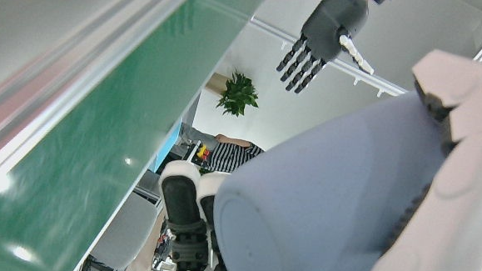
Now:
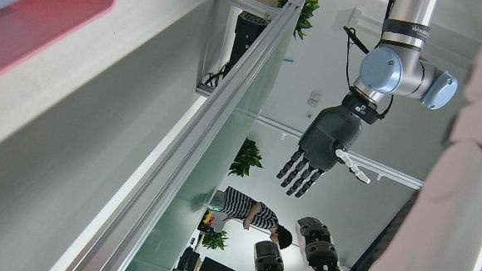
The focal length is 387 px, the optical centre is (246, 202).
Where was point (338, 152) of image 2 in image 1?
[342, 38]
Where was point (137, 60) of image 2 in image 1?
out of view
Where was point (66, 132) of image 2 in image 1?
out of view
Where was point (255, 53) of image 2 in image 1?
out of view
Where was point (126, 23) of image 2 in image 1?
out of view
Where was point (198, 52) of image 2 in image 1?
out of view
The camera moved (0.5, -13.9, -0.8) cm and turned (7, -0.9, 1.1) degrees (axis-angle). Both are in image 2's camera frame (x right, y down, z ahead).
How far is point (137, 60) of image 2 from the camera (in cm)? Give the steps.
Same point in image 1: out of view, so can't triangulate
Estimated depth ≈ 68.5 cm
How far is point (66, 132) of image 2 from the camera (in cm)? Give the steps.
Same point in image 1: out of view, so can't triangulate
Estimated depth ≈ 55.3 cm
